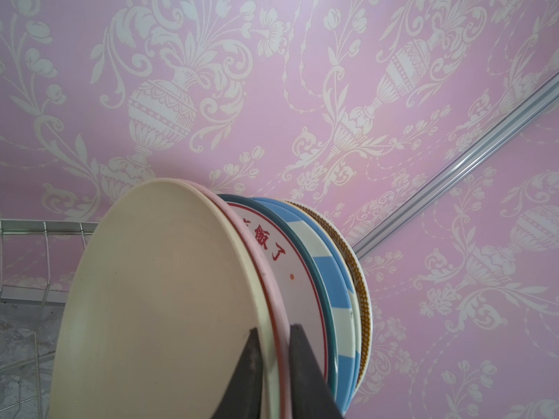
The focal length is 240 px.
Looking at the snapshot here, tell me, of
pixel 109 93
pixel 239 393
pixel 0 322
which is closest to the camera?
pixel 239 393

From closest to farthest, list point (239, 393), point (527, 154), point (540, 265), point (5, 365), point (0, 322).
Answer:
point (239, 393) < point (5, 365) < point (0, 322) < point (540, 265) < point (527, 154)

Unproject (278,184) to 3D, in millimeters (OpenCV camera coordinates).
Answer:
(-2, -46, 466)

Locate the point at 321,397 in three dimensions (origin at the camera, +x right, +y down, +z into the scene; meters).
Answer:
(0.011, 0.046, 0.062)

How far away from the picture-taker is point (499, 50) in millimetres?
429

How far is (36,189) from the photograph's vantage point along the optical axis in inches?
12.72

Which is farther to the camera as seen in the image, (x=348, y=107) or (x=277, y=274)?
(x=348, y=107)

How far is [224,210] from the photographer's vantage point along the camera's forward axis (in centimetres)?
11.3

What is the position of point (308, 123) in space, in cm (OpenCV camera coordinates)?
(4.9, -13.8, 40.0)

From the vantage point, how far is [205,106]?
329mm

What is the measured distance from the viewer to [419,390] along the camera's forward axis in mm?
540

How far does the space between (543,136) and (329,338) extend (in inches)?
27.21

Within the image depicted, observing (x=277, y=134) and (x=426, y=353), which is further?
(x=426, y=353)

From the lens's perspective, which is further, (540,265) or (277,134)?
(540,265)

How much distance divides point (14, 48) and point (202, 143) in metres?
0.209

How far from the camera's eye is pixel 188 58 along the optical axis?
28.8 cm

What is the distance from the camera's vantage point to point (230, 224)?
0.108 meters

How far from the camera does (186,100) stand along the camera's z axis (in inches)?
12.45

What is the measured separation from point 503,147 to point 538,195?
0.413 feet

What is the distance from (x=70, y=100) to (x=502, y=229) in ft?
2.598

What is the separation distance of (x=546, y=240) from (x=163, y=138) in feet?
2.368

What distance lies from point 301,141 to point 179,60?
219mm

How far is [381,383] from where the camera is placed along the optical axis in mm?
596
